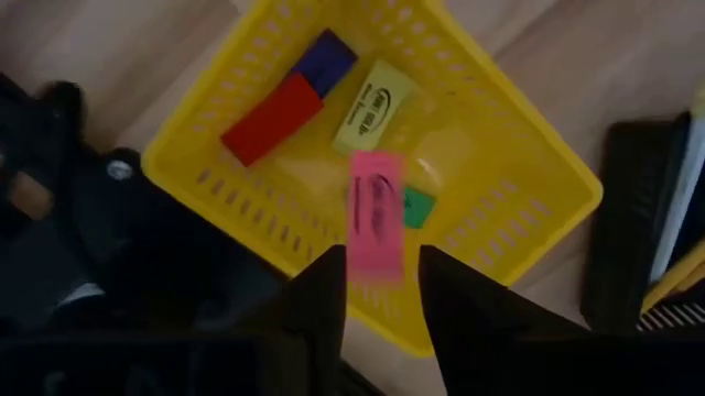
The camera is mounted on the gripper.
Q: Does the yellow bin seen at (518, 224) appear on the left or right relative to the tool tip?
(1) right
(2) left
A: (1) right
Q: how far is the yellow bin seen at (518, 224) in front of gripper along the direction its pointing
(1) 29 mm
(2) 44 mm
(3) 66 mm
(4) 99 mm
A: (3) 66 mm
